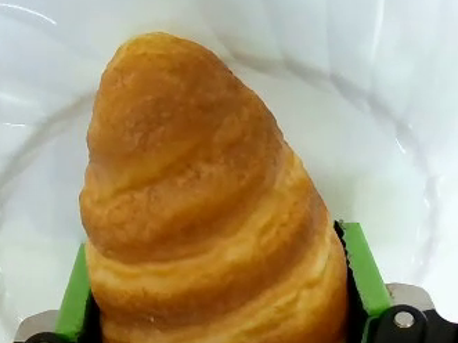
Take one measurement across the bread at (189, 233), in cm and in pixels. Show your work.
True size ≈ 5.6 cm
Endpoints: (87, 245), (329, 217)
Size in pixels = √((329 − 87)² + (245 − 217)²) = 244 px
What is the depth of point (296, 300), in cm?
10.2
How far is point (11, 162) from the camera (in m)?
0.126
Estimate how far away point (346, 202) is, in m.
0.137
